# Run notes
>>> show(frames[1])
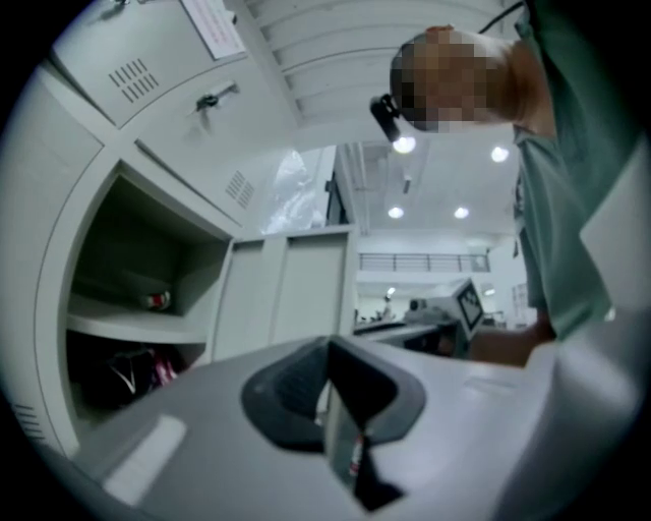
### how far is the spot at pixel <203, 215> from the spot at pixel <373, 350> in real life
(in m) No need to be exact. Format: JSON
{"result_m": 0.3}

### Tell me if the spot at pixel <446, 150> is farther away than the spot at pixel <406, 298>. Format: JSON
{"result": false}

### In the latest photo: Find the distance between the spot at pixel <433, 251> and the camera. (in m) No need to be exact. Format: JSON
{"result_m": 5.8}

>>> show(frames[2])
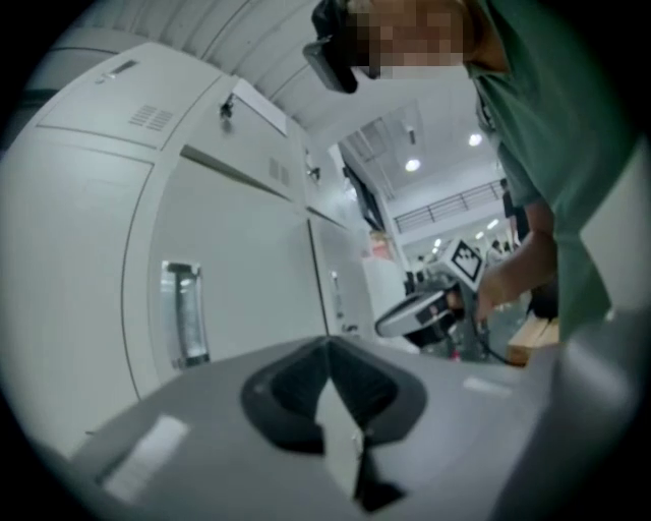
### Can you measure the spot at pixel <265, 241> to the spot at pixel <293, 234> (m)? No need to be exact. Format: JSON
{"result_m": 0.1}

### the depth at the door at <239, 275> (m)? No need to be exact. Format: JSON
{"result_m": 0.2}

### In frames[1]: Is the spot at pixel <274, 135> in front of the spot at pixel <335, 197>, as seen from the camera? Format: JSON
{"result": true}

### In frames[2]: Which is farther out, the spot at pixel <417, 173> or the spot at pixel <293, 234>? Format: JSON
{"result": "spot at pixel <417, 173>"}

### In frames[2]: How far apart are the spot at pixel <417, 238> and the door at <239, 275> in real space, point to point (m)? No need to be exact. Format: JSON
{"result_m": 6.9}

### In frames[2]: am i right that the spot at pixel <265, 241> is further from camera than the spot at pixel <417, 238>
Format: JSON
{"result": false}

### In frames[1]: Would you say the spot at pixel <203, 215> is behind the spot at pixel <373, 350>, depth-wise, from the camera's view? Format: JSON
{"result": true}

